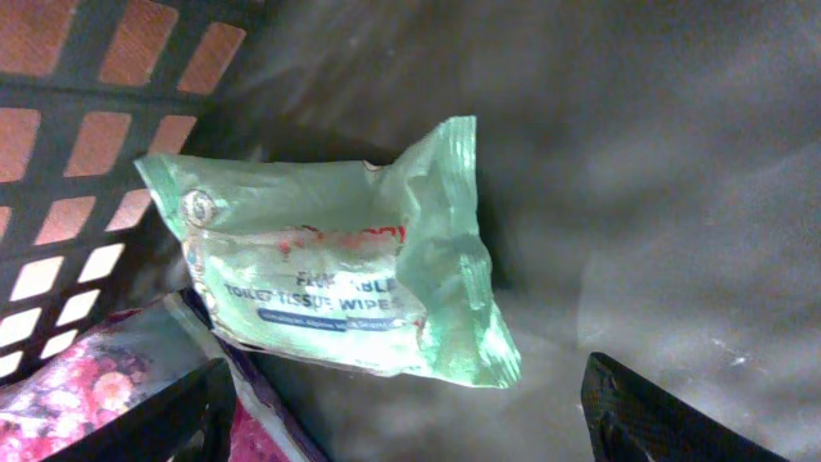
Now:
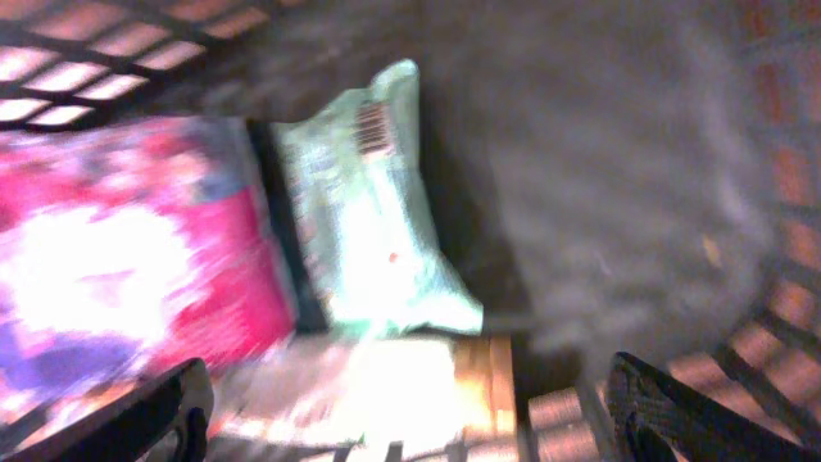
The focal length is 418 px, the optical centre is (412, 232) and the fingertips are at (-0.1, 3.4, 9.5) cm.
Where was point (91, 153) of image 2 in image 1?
[36, 401]
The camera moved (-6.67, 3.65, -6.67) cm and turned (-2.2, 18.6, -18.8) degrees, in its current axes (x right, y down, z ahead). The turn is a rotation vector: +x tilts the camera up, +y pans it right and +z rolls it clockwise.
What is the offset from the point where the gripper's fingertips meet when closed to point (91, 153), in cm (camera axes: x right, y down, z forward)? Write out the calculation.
Same point in image 1: (36, 401)
Lens distortion: small
Corrected for the turn = (36, 401) rotated by (2.2, -18.6, 18.8) degrees = (-382, 241)
Disparity in x = -382 − 91 = -473 px
Pixels from centre = -382 − 412 = -794 px
Depth = (focal length × move right − pixels from centre × move ahead) / disparity = (418 × (-6.67) − (-794) × (-6.67)) / (-473) = (-2788.06 − 5295.98) / (-473) = -8084.04 / (-473) = 17.1 cm
Right of the camera ≈ -13.3 cm
Down from the camera ≈ -3.3 cm
Offset = (right, down, depth) − fingertips = (-13.3, -3.3, 17.1) − (-0.1, 3.4, 9.5) = (-13.2, -6.7, 7.6) cm
Between the fingers? no
